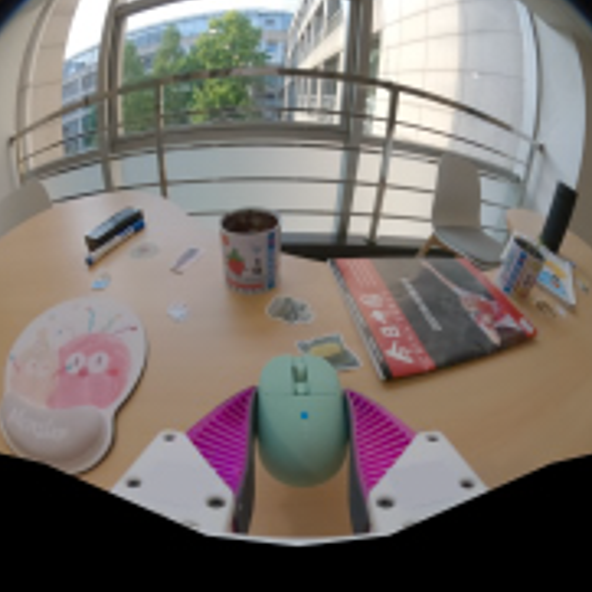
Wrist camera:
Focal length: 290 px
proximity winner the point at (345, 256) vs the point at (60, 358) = The point at (60, 358).
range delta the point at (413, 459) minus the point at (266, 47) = -99 cm.
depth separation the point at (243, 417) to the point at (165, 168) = 127 cm.
